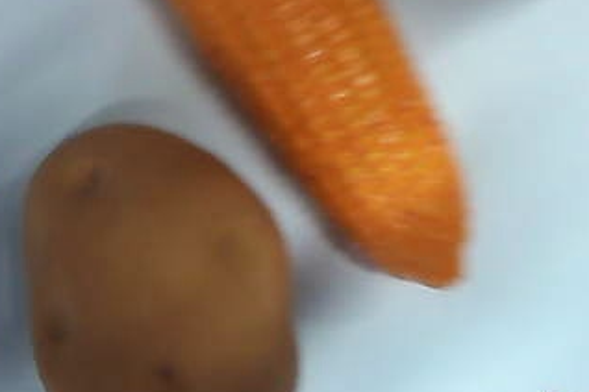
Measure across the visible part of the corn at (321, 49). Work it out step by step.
True span ≈ 4.2 cm
Edges: (239, 102), (383, 11)
Apparent span = √((383 - 239)² + (102 - 11)²) = 170 px
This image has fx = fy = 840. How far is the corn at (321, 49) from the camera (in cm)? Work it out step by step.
Distance from the camera = focal length × true span / apparent span = 840 × 4.2 / 170 = 20.8 cm
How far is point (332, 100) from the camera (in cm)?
20.3
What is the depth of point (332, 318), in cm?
24.7
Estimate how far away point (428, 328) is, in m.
0.250
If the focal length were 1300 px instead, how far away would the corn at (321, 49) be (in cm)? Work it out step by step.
Distance from the camera = focal length × true span / apparent span = 1300 × 4.2 / 170 = 32.1 cm
